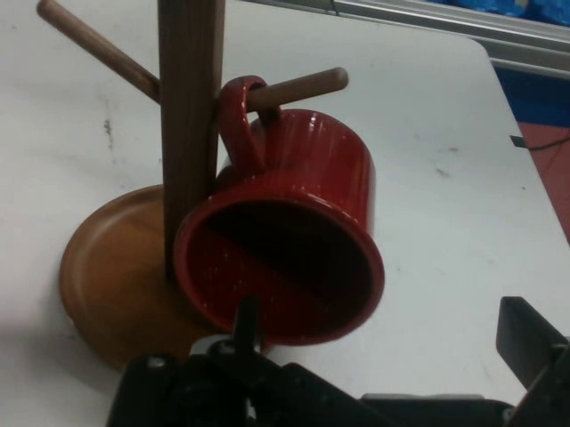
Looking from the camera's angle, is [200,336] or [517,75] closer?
[200,336]

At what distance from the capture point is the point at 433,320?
365 millimetres

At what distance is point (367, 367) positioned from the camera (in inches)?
13.09

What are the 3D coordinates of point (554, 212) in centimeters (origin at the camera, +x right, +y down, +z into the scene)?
(22.9, -0.1, 46.4)

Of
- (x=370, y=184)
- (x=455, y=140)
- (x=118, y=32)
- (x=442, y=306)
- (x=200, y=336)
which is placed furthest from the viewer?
(x=118, y=32)

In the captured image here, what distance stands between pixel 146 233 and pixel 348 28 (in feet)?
1.361

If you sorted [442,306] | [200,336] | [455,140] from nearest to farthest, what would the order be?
1. [200,336]
2. [442,306]
3. [455,140]

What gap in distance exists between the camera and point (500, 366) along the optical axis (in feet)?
1.137

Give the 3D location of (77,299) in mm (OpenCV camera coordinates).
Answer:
(-123, 51, 321)

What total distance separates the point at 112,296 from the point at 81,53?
1.019 ft

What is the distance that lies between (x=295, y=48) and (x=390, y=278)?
0.327 metres

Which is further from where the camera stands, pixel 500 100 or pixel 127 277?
pixel 500 100

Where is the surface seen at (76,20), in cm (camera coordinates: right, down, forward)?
(-8.9, -8.2, 23.1)

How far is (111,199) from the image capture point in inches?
14.65

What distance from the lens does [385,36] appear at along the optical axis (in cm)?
65.8

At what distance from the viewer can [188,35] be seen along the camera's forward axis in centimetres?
21.5

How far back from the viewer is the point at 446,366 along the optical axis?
34.1cm

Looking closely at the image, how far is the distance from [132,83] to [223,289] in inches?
4.65

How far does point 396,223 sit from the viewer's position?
1.404ft

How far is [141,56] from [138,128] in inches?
4.78

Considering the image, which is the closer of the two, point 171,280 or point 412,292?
point 171,280

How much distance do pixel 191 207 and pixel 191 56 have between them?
0.089m

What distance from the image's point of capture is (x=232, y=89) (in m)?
0.240
